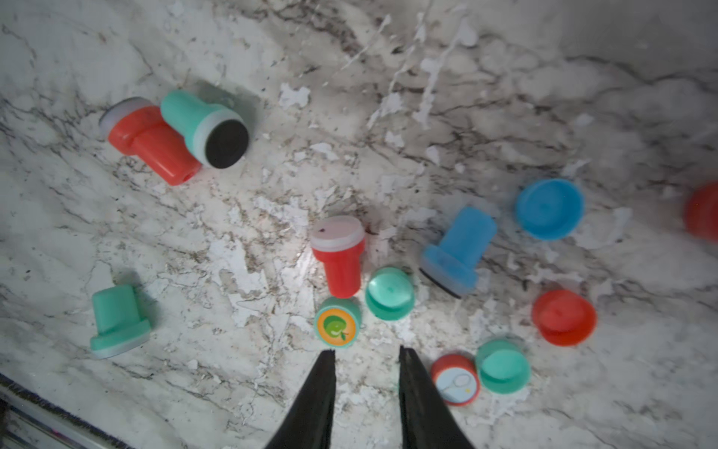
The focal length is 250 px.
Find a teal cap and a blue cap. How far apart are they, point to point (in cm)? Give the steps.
Teal cap: at (502, 363), depth ~ 13.7 cm
Blue cap: at (549, 204), depth ~ 11.8 cm
Gap across the image ~ 8.1 cm
Depth gap = 13.7 - 11.8 = 1.9 cm
Distance = sqrt(gap across the image**2 + depth gap**2) = sqrt(8.1**2 + 1.9**2) = 8.3 cm
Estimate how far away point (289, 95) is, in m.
0.123
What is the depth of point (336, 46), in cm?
11.5
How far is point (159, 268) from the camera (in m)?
0.154
